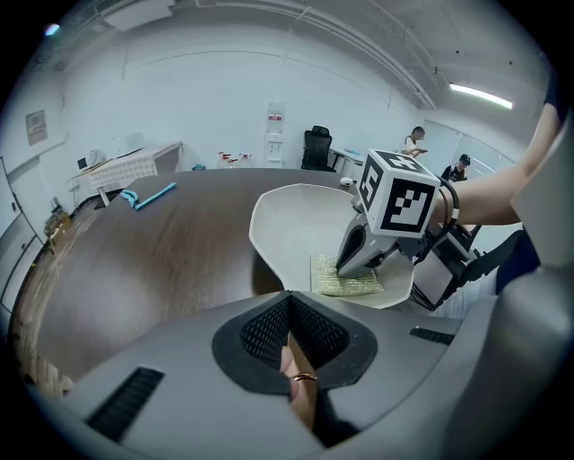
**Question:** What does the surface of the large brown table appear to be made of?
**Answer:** Wood or a wood-look laminate.

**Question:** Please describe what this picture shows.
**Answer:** A fisheye view from a gripper shows a large brown table in a white-walled room, where another gripper bearing black-and-white markers reaches into a pale, angular container, with people visible in the background.

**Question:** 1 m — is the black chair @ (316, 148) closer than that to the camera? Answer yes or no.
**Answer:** No

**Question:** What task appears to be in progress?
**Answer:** A gripper appears to be handling a pale, yellowish-green item inside a container.

